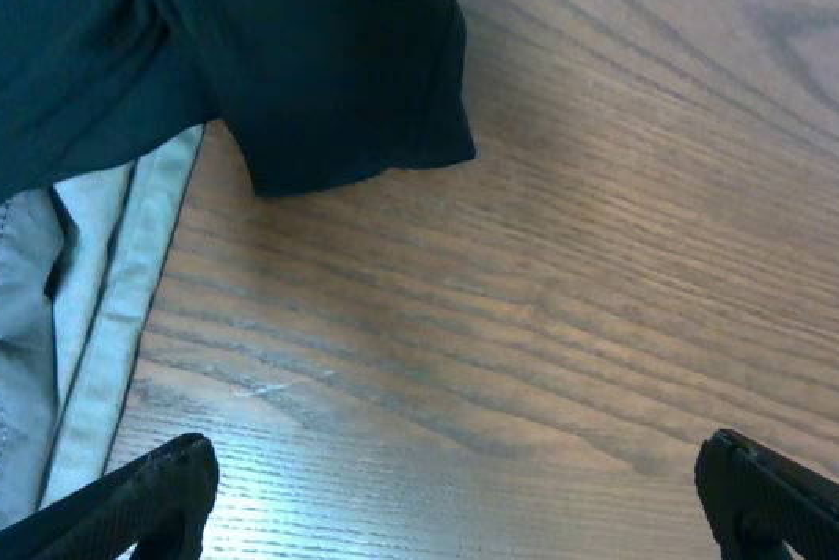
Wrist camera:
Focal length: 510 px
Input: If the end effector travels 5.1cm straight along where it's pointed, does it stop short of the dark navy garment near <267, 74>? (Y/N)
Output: Y
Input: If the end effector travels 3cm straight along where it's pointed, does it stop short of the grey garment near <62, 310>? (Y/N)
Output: Y
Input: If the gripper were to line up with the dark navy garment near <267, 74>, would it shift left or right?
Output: left
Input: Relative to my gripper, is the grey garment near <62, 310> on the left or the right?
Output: left
